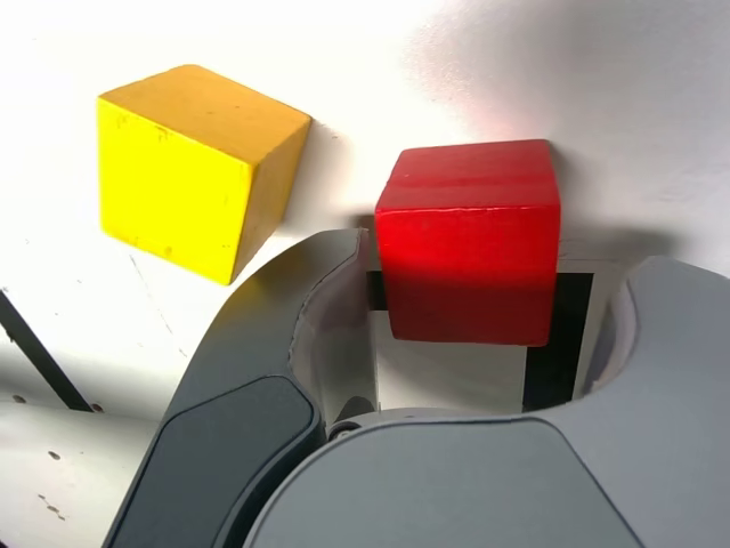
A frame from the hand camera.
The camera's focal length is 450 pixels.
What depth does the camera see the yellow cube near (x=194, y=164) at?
10.6 centimeters from the camera.

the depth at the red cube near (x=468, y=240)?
9.9 centimeters from the camera.

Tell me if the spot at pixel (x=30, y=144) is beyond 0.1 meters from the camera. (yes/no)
Yes.

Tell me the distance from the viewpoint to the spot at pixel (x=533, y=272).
9.9 centimeters, roughly.

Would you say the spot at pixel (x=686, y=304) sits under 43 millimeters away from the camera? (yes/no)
No.

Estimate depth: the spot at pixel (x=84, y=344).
It's roughly 23.3 centimeters from the lens.

